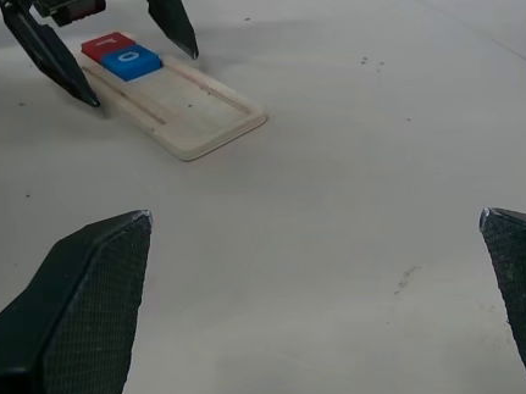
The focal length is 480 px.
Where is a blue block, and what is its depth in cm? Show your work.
Position in the image: (134, 60)
Edge pixels: (109, 70), (155, 54)
Span in pixels = sqrt((155 - 109)**2 + (70 - 54)**2) = 49 px
Real span ~ 3.2 cm
Distance from the camera = focal length * real span / span in pixels = 480 * 3.2 / 49 = 31.3 cm
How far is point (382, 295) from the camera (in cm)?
17.6
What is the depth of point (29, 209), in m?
0.222
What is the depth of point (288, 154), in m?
0.243
